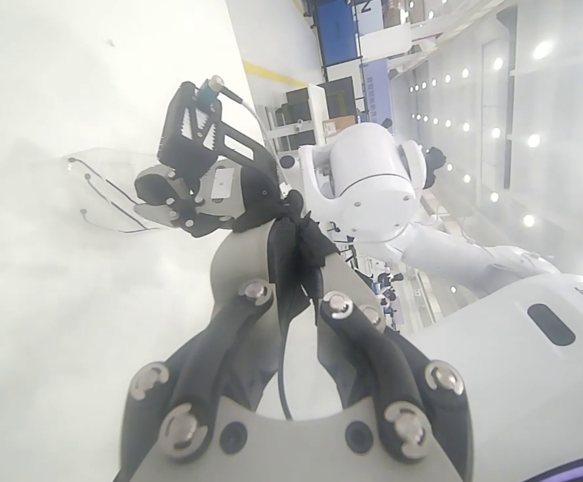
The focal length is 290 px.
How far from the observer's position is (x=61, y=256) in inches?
11.28

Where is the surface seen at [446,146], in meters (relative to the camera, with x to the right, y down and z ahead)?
(3.302, -2.025, 5.947)

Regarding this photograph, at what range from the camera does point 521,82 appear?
4.684 metres

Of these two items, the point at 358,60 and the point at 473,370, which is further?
the point at 358,60

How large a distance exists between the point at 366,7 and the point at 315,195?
22.006ft

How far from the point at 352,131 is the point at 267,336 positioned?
0.261 meters

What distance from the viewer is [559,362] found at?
31.1cm

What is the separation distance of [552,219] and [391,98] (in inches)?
146.19

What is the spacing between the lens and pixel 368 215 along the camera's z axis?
11.16 inches

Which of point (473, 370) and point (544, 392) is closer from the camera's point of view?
point (544, 392)

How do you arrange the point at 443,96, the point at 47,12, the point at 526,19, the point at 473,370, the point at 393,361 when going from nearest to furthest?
the point at 393,361, the point at 47,12, the point at 473,370, the point at 526,19, the point at 443,96

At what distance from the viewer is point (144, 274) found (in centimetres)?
37.7

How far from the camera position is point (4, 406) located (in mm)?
235

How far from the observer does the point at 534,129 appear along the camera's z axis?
15.014 ft

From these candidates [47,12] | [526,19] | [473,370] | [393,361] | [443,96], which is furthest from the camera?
[443,96]

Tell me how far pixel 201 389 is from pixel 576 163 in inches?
229.80

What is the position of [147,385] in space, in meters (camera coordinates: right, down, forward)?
(-0.034, 0.034, 0.074)

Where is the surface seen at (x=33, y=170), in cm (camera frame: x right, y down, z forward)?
(-23.2, -6.5, 27.1)

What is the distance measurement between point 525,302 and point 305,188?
35.5cm

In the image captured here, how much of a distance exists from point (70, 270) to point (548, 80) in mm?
6282

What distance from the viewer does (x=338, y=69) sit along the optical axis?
5.495 metres

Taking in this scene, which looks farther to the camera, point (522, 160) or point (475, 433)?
point (522, 160)

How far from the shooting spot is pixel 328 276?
0.105 m
